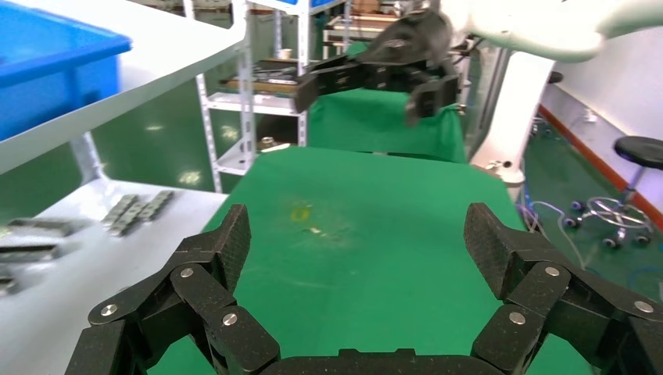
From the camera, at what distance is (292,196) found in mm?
680

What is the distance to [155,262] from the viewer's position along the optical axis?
0.650m

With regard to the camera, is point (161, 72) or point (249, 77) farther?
point (249, 77)

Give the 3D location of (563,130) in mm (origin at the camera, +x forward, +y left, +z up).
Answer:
(2991, -2048, 547)

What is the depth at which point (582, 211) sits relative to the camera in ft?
6.945

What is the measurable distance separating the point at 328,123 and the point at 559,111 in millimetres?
2777

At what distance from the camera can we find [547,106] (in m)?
3.281

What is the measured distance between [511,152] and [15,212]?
104.54 inches

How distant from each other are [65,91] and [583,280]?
17.30 inches

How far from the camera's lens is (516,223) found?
64.7 centimetres

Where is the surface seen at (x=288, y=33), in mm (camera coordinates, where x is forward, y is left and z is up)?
(2903, 372, 1360)

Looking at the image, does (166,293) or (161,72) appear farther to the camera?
(161,72)

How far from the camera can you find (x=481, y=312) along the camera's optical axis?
1.575ft

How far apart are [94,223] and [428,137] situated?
109.4 cm

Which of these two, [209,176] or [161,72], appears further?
[209,176]

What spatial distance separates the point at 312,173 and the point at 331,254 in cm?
24.9

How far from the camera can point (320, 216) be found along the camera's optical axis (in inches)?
25.04

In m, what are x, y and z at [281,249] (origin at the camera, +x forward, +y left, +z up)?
(0.561, 0.083, -0.095)

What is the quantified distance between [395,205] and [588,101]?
2.960 metres

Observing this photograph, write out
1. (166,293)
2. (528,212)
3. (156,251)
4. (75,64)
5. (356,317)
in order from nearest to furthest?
1. (166,293)
2. (75,64)
3. (356,317)
4. (156,251)
5. (528,212)

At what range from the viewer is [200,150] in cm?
242.1

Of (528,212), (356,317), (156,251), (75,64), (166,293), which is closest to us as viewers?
(166,293)

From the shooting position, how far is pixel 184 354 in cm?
40.9
